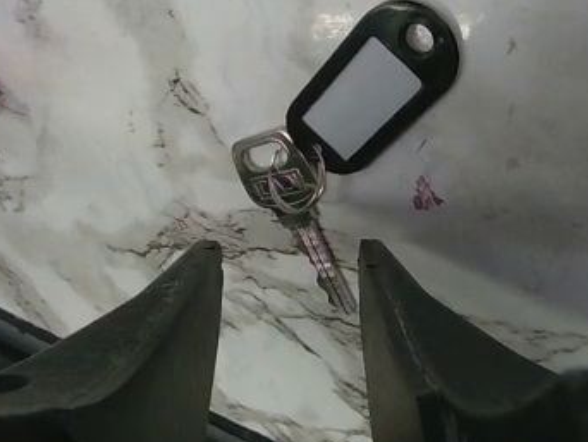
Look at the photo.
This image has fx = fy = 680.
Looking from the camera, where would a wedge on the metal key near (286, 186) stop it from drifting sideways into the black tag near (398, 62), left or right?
Right
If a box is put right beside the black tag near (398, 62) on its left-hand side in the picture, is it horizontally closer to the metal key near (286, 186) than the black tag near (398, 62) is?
Yes
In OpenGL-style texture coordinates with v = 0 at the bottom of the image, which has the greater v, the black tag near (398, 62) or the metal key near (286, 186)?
The black tag
